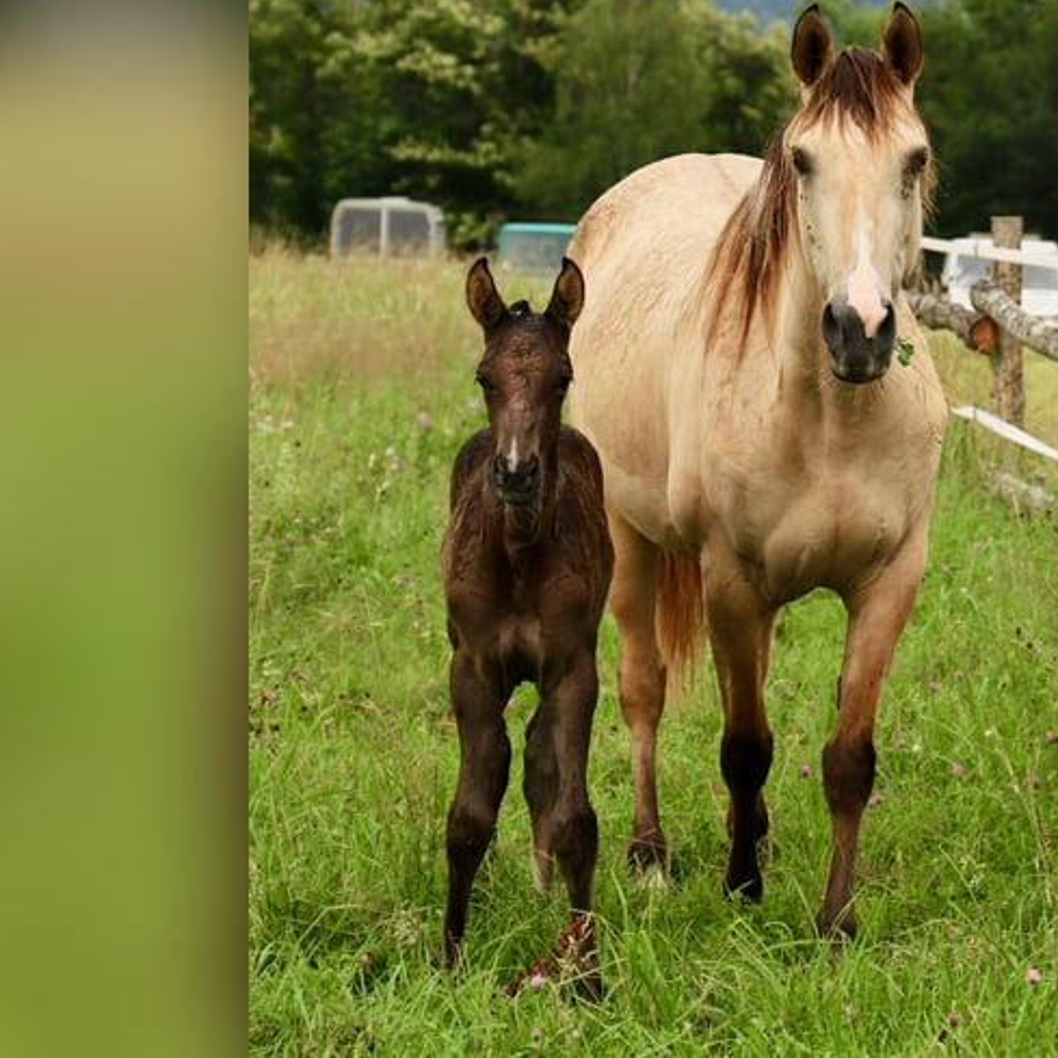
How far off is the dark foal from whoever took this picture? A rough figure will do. 453 cm.
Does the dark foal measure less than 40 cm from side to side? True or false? True.
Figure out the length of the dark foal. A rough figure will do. 132 cm.
